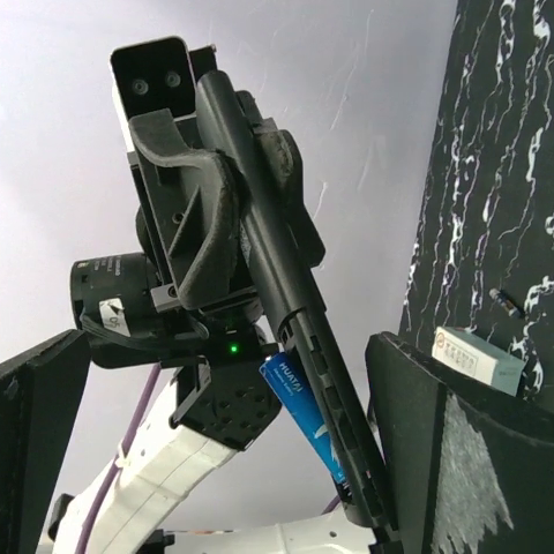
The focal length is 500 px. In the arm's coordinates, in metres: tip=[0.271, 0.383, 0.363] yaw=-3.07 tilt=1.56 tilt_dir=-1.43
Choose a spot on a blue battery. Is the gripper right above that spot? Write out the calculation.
Blue battery: at (292, 391)
Spot straight below the gripper: (290, 346)
Offset right in the picture ≈ -0.008 m
Offset up in the picture ≈ -0.010 m
Picture right, in the arm's axes = (cos(yaw), sin(yaw)) = (cos(-3.07), sin(-3.07)) = (-0.997, -0.072)
Picture up, in the arm's axes = (-sin(yaw), cos(yaw)) = (0.072, -0.997)
Move = offset right × picture right + offset up × picture up = -0.008 × (-0.997, -0.072) + (-0.010) × (0.072, -0.997) = (0.007, 0.011) m
New position = tip + move = (0.271, 0.383) + (0.007, 0.011) = (0.278, 0.394) m
Length of the move = √(0.007² + 0.011²) = 0.013 m
Lined up (within 0.02 m)? 0.013 < 0.02, so yes
